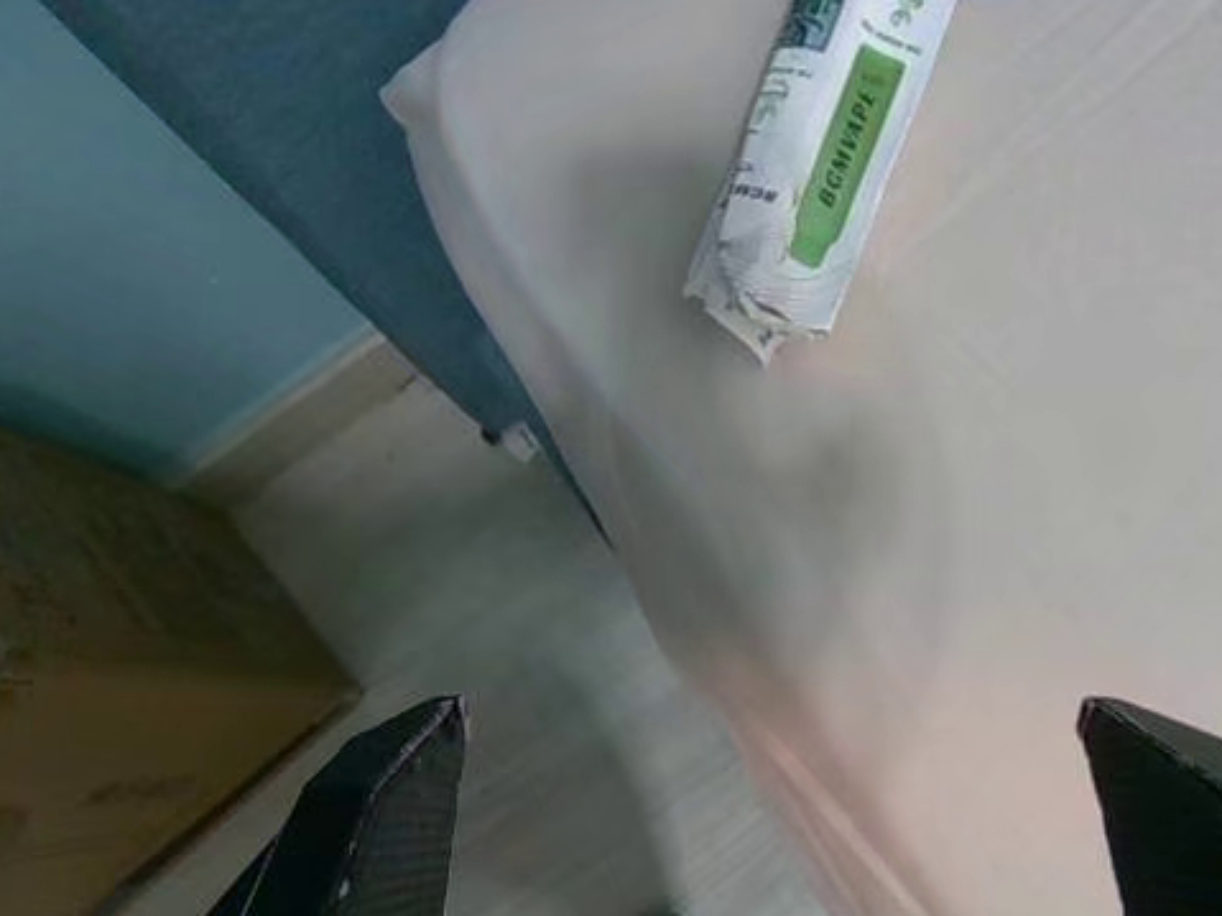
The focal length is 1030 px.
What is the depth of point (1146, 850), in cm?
9.6
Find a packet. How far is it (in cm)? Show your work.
Pixel: (817, 167)
Opposite edges: (741, 135), (884, 189)
Apparent size = √((884 - 741)² + (189 - 135)²) = 153 px
Real size ≈ 4.6 cm
Depth = focal length × real size / apparent size = 1030 × 4.6 / 153 = 31.0 cm
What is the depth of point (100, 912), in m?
0.733
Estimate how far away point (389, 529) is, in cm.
78.6
